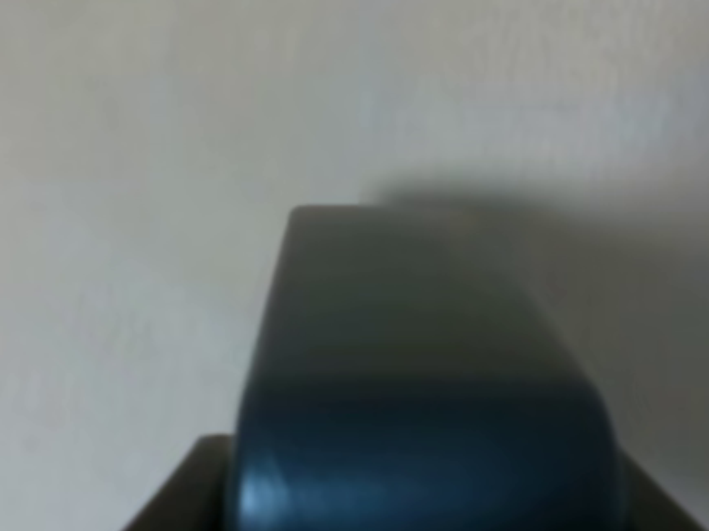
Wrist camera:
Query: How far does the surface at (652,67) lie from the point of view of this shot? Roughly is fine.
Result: The depth is 19 cm.
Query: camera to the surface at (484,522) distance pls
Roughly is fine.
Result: 9 cm or so.
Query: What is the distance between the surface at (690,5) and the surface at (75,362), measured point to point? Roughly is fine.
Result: Around 14 cm.
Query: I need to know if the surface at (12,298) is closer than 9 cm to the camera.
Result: Nope.
